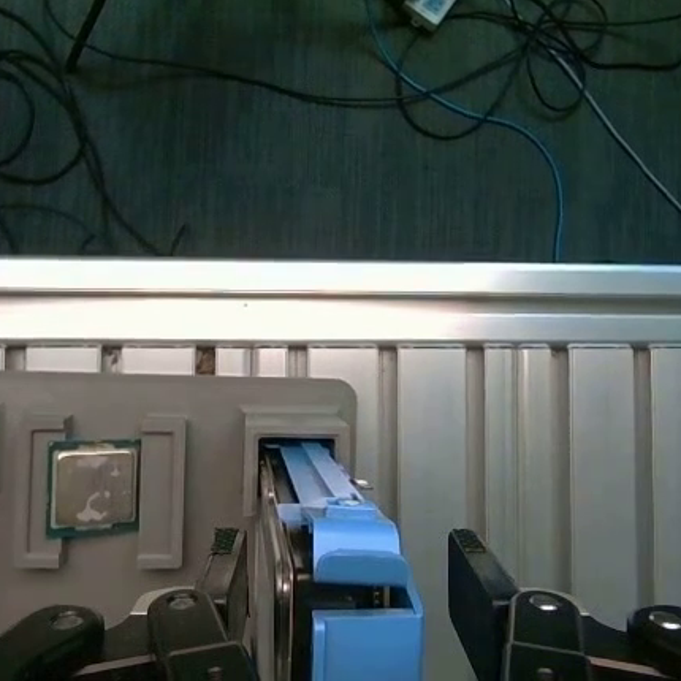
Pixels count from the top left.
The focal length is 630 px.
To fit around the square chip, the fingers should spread 0.033 m.
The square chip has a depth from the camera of 0.247 m.
